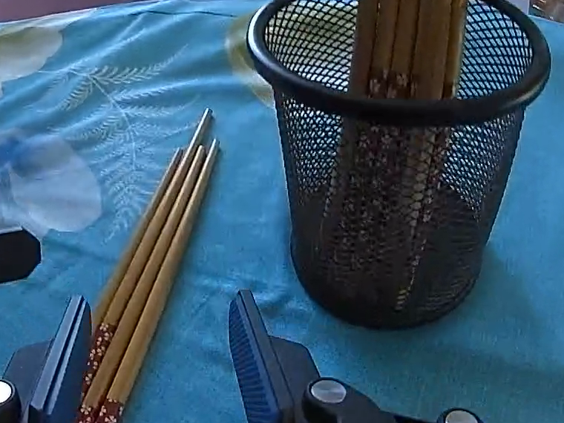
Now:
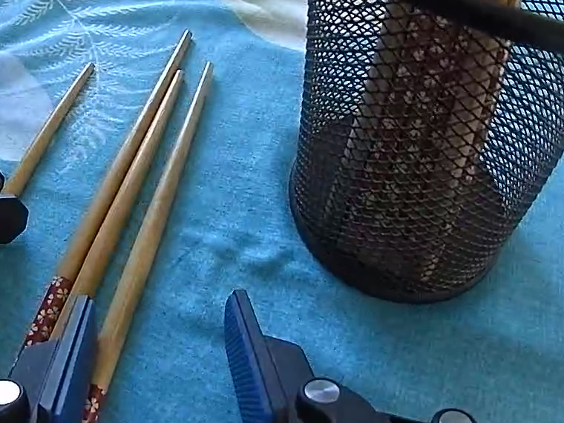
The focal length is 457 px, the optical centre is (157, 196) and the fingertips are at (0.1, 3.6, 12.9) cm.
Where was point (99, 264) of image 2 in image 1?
[121, 307]
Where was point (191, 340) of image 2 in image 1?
[209, 367]
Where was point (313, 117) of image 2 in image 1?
[298, 185]
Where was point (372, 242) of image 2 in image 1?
[351, 279]
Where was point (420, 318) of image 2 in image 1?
[398, 341]
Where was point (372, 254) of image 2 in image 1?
[352, 289]
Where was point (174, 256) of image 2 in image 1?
[196, 302]
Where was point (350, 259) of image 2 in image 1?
[336, 294]
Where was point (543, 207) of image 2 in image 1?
[519, 231]
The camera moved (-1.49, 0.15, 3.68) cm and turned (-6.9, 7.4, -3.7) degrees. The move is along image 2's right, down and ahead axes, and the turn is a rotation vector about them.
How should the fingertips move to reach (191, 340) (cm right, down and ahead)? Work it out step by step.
Match in image 1: (209, 367)
Lens distortion: small
Corrected for the turn = (209, 367) rotated by (6.9, -7.4, 3.7) degrees = (140, 307)
Shift in x = 140 − 191 = -51 px
Pixels from centre = 140 − 157 = -17 px
Depth = (focal length × move right − pixels from centre × move ahead) / shift = (457 × (-1.49) − (-17) × 3.68) / (-51) = (-680.93 − (-62.56)) / (-51) = -618.37 / (-51) = 12.1 cm
Right of the camera ≈ 0.9 cm
Down from the camera ≈ 4.0 cm
Offset = (right, down, depth) − fingertips = (0.9, 4.0, 12.1) − (0.1, 3.6, 12.9) = (0.8, 0.4, -0.8) cm
Would closing now pinch that exact spot? yes
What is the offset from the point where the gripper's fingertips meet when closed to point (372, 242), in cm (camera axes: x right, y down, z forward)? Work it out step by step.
Match in image 1: (351, 279)
Lens distortion: large, but it mostly cancels out here
Corrected for the turn = (351, 279) rotated by (6.9, -7.4, 3.7) degrees = (279, 230)
Shift in x = 279 − 372 = -93 px
Pixels from centre = 279 − 157 = 122 px
Depth = (focal length × move right − pixels from centre × move ahead) / shift = (457 × (-1.49) − 122 × 3.68) / (-93) = (-680.93 − 448.96) / (-93) = -1129.89 / (-93) = 12.1 cm
Right of the camera ≈ 6.1 cm
Down from the camera ≈ 1.3 cm
Offset = (right, down, depth) − fingertips = (6.1, 1.3, 12.1) − (0.1, 3.6, 12.9) = (6.0, -2.3, -0.8) cm
Would closing now pinch that exact spot? no
